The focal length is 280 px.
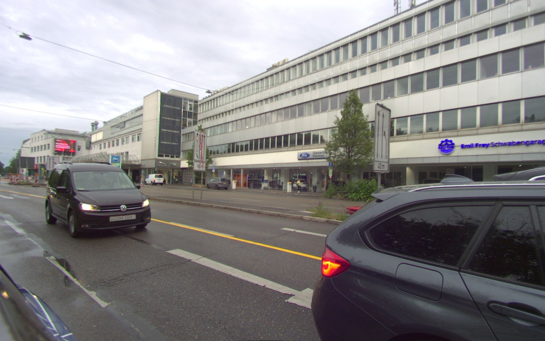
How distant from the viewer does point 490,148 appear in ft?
65.5

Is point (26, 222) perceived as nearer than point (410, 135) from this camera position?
Yes

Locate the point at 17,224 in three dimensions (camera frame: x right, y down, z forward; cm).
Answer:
(-753, 159, 851)

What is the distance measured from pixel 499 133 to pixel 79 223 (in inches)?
965

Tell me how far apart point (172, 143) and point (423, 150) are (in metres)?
50.3

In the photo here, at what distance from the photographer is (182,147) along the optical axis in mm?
61695

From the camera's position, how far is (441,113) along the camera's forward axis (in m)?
22.7

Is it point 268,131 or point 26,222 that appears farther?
point 268,131

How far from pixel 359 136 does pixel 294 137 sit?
15.4 m

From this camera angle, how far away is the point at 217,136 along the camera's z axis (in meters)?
49.6

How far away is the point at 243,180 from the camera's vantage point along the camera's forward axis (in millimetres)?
44459

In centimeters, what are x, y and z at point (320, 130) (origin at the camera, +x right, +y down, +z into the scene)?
(588, -437, 3214)

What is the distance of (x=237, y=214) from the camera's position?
1081 cm

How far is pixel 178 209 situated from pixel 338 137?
1658 centimetres

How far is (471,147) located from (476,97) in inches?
141

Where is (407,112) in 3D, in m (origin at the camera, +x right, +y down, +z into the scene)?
(12.07, -4.83, 24.54)

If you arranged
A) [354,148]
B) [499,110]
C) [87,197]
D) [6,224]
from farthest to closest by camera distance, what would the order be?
[354,148]
[499,110]
[6,224]
[87,197]

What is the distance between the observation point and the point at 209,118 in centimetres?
6085

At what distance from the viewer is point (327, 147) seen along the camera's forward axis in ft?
84.2

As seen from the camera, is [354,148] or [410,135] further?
[354,148]

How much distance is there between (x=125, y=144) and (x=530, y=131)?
77.5 meters

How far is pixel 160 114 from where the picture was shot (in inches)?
2335

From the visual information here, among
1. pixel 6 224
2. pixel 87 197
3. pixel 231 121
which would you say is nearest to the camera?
pixel 87 197
